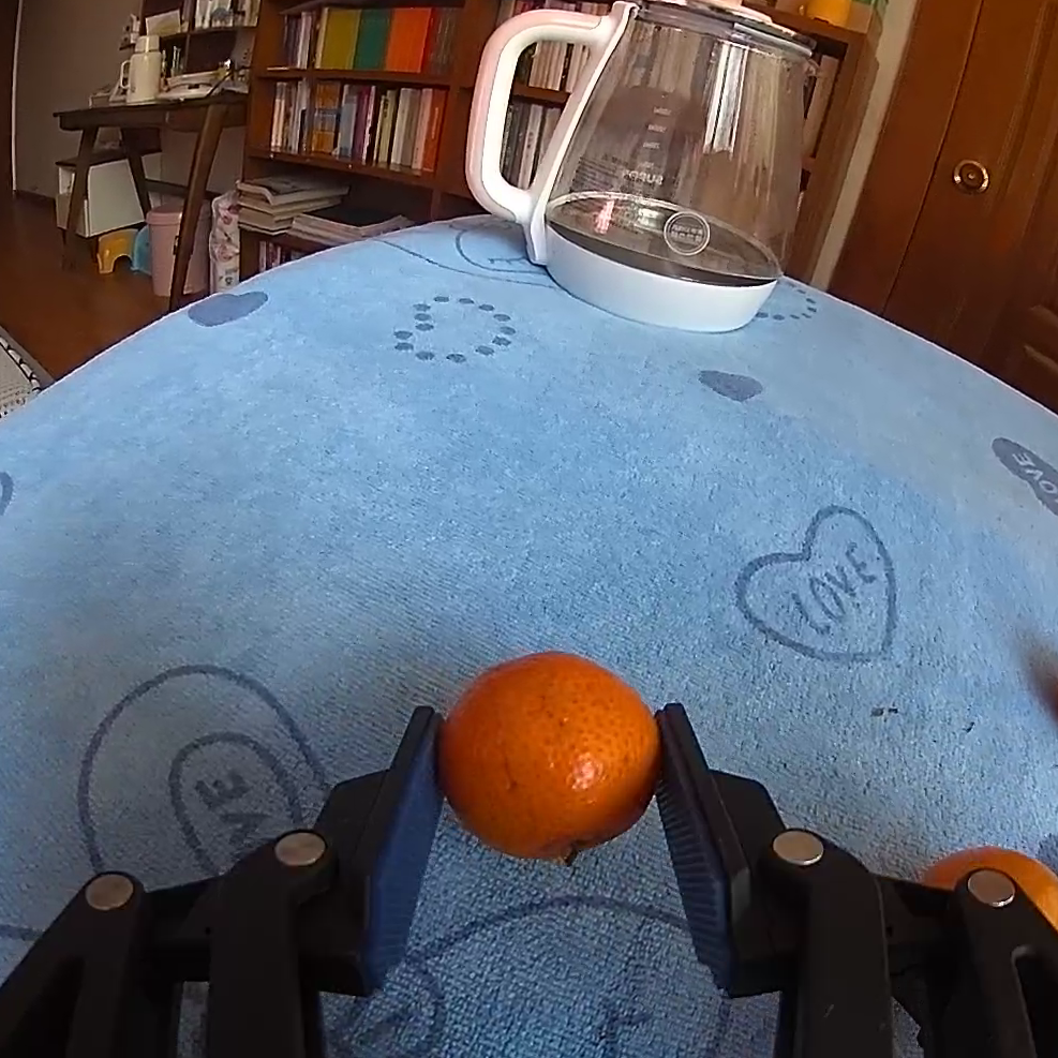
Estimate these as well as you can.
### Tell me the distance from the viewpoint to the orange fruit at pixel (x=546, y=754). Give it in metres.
That's 0.098 metres.

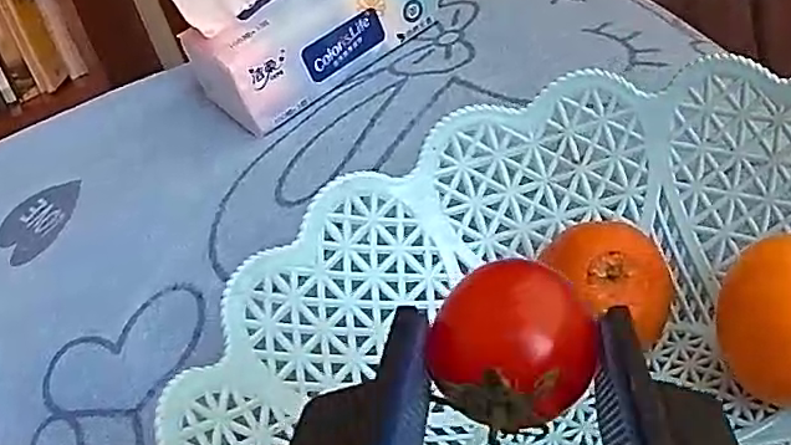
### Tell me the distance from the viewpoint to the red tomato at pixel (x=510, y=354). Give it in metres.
That's 0.108 metres.

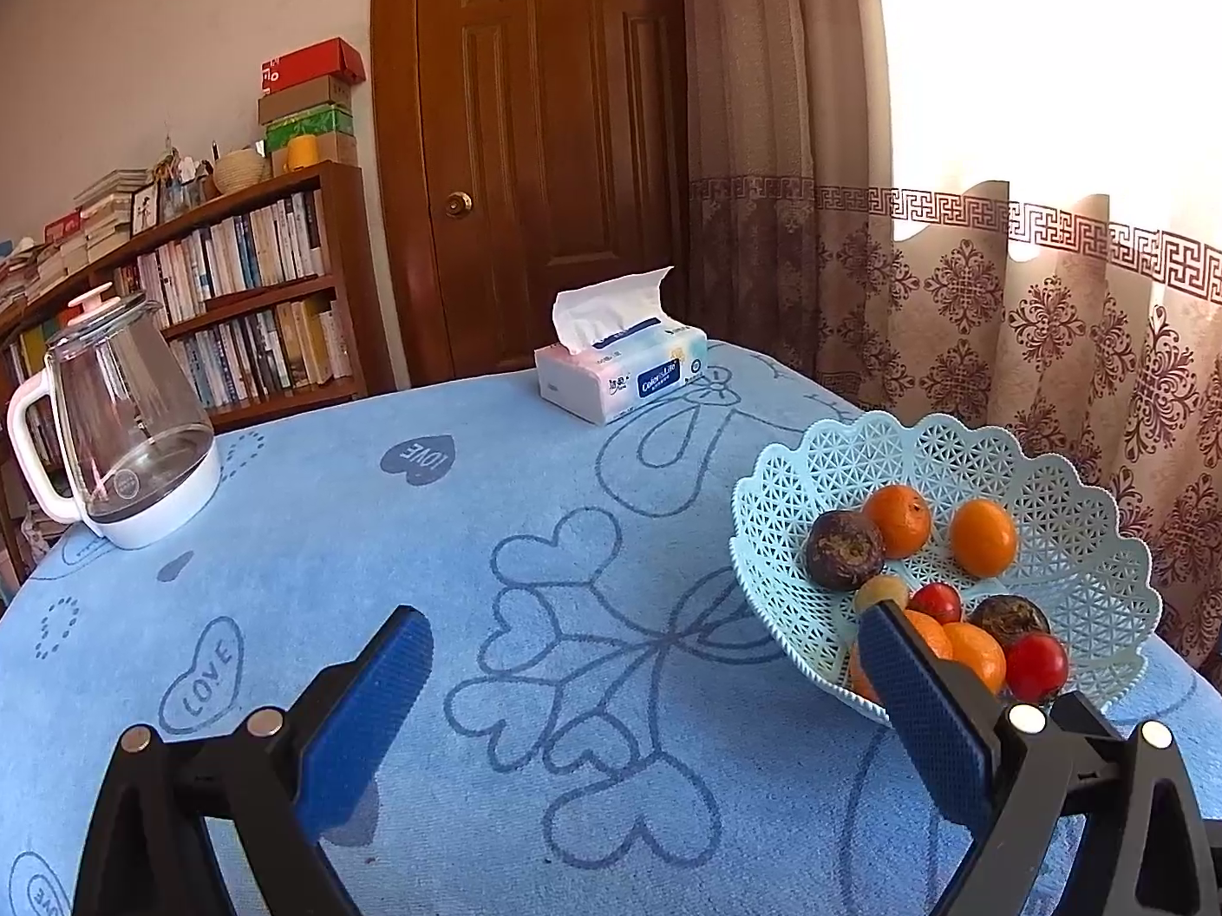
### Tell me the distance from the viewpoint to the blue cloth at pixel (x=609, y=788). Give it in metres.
That's 0.170 metres.

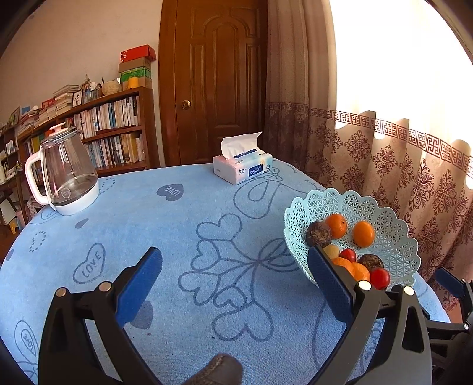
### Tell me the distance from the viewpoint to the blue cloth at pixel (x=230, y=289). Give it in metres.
That's 0.192 metres.

